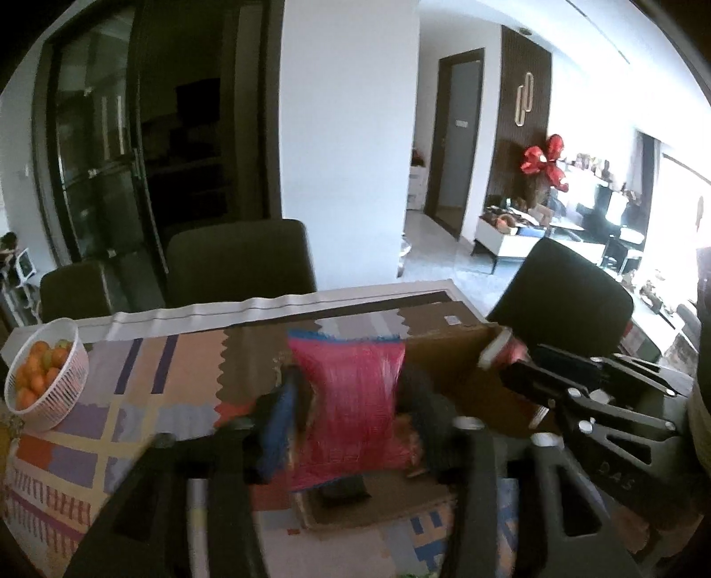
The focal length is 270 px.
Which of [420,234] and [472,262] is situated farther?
[420,234]

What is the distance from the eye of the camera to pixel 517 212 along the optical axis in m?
2.010

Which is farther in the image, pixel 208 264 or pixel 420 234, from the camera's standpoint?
pixel 420 234

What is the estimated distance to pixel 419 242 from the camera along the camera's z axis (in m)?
2.612

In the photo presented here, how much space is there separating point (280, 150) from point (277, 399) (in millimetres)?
1180

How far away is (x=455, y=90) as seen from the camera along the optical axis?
2.355 m

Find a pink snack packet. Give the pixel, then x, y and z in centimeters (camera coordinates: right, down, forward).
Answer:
(350,408), at (-0.1, 3.9, 9.6)

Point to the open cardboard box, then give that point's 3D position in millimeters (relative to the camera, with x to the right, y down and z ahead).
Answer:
(449, 355), at (105, 57, 278)

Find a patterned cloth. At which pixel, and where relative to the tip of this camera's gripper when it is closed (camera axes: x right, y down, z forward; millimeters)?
(133, 400), offset (-353, 123, 183)

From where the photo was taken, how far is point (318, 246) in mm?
1331

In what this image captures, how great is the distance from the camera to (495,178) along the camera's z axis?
6.685ft

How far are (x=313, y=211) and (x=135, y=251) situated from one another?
1.090 metres

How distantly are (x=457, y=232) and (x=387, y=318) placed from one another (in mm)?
2596

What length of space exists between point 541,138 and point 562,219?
47.39 inches

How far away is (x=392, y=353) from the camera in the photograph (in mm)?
117

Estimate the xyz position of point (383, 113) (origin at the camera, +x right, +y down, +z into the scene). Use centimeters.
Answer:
(13.7, -84.1, 99.8)

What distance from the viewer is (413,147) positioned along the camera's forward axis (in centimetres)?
327.6

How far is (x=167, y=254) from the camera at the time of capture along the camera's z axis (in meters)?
0.562

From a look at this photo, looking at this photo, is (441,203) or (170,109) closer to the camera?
(170,109)

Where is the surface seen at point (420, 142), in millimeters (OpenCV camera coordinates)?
(900, -2117, 3107)
